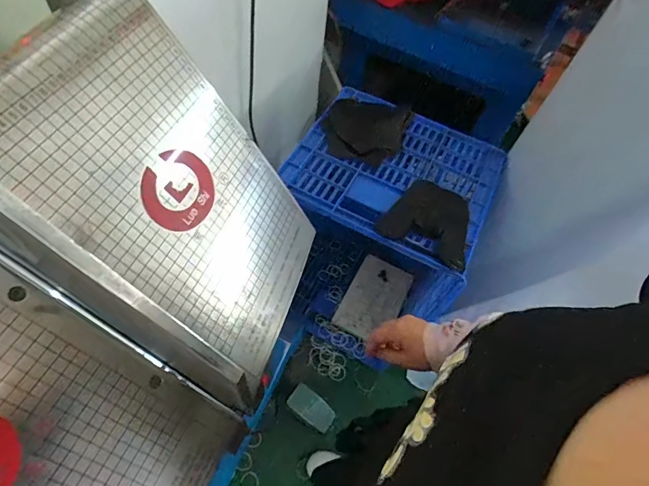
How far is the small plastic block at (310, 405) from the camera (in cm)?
122.2
